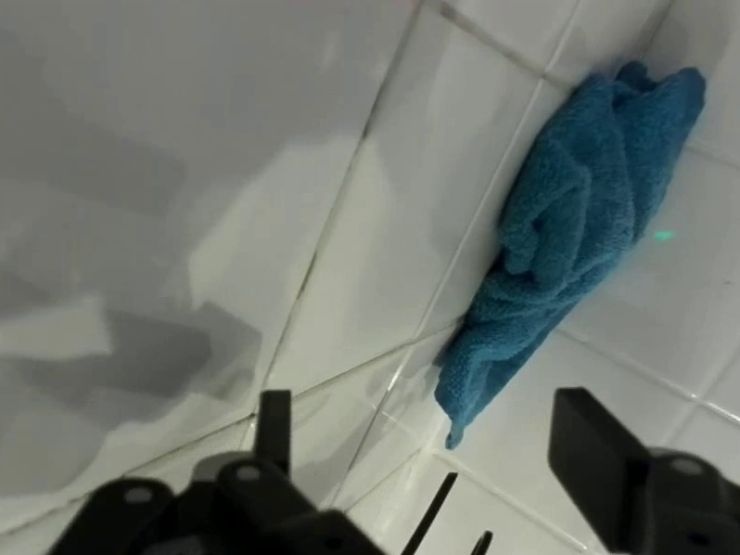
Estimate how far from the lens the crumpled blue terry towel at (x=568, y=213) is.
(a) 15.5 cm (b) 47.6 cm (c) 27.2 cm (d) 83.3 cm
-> c
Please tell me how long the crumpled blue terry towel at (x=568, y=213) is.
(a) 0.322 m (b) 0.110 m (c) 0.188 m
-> c
